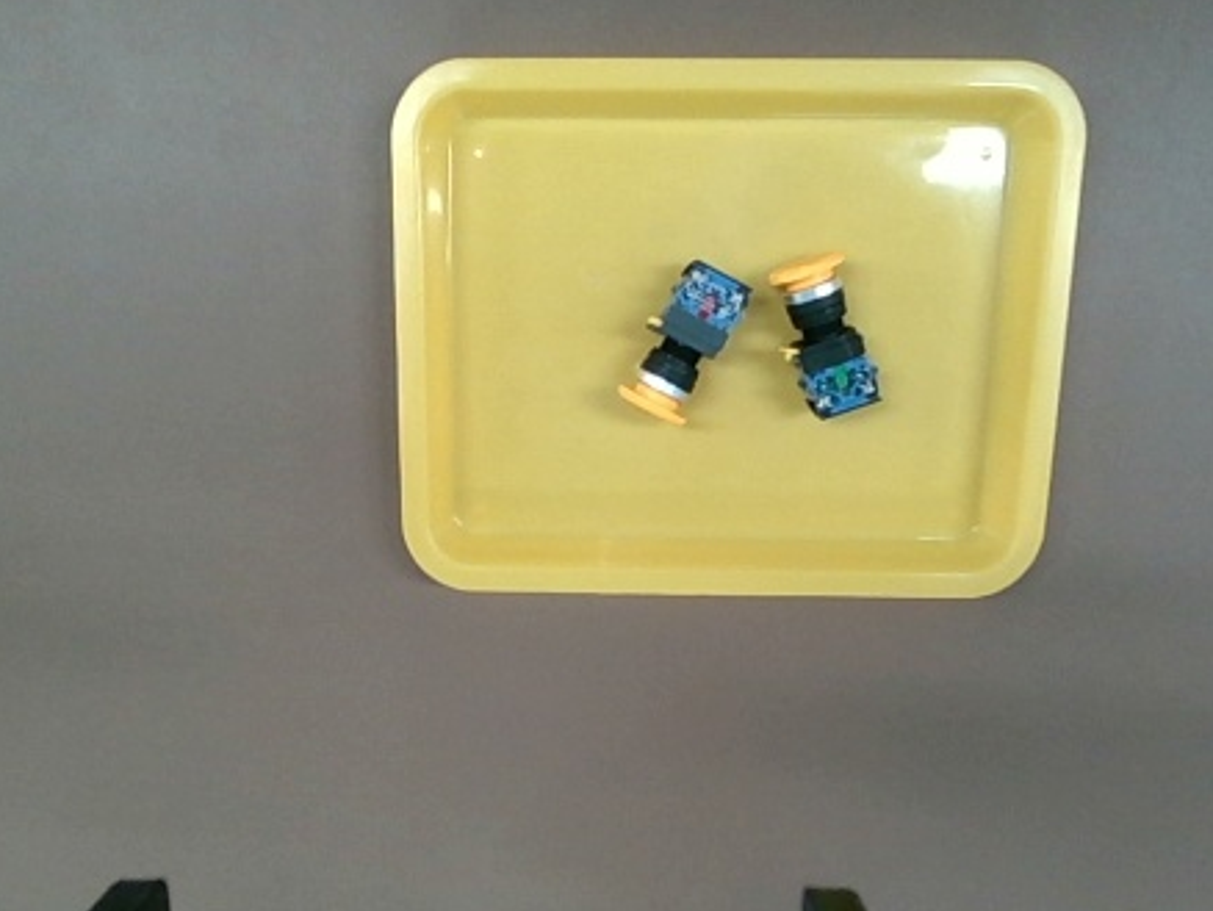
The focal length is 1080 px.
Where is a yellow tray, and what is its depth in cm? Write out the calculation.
Position in the image: (555, 184)
Edges: (398, 325), (1066, 330)
Span in the image = √((1066 − 398)² + (330 − 325)²) = 668 px
Actual span ≈ 33.3 cm
Distance = focal length × actual span / span in the image = 1080 × 33.3 / 668 = 53.8 cm
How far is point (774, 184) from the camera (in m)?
0.545
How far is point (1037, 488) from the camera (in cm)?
54.8
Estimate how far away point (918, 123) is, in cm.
53.5
